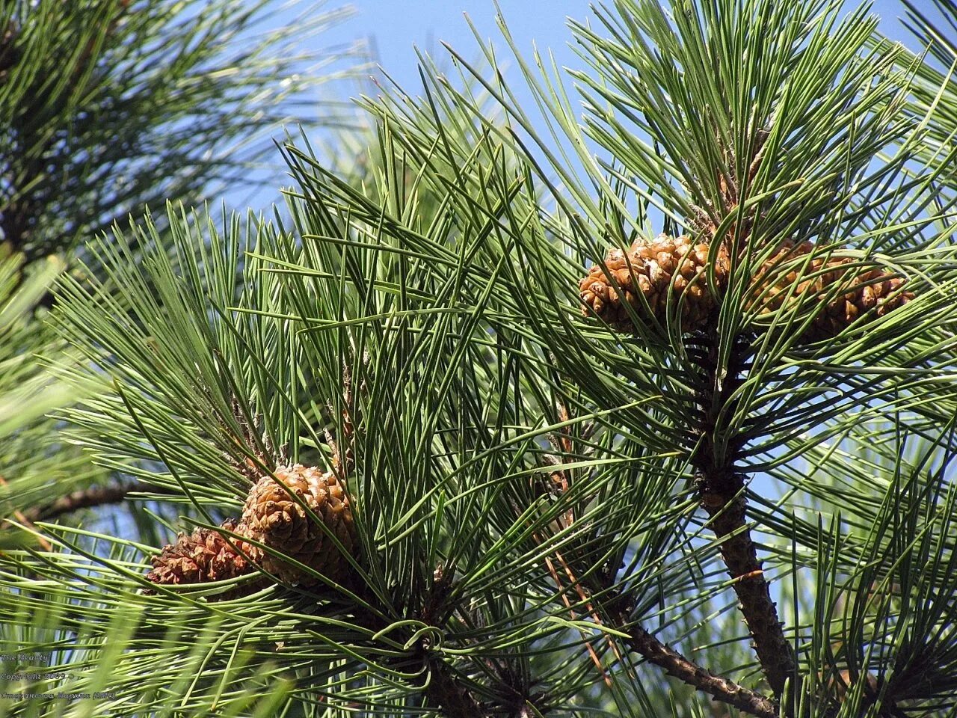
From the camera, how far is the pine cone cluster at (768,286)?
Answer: About 71.4 centimetres.
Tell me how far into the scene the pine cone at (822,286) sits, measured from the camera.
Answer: About 71.7 centimetres.
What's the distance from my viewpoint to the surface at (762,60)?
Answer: About 75.1 centimetres.
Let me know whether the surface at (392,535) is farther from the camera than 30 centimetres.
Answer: Yes.
